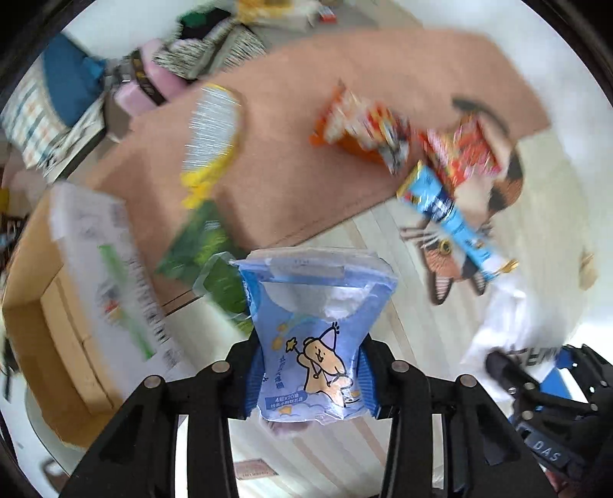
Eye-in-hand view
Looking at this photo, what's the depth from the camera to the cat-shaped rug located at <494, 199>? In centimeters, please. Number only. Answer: 19.5
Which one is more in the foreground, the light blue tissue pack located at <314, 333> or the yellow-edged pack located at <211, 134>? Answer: light blue tissue pack
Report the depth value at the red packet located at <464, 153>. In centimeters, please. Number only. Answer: 18.3
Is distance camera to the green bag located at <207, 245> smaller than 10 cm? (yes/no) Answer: no
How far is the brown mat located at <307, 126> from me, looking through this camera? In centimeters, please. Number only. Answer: 19.2
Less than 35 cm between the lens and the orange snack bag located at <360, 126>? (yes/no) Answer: yes
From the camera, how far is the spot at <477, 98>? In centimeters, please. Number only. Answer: 19.3
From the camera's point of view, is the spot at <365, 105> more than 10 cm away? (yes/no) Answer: yes
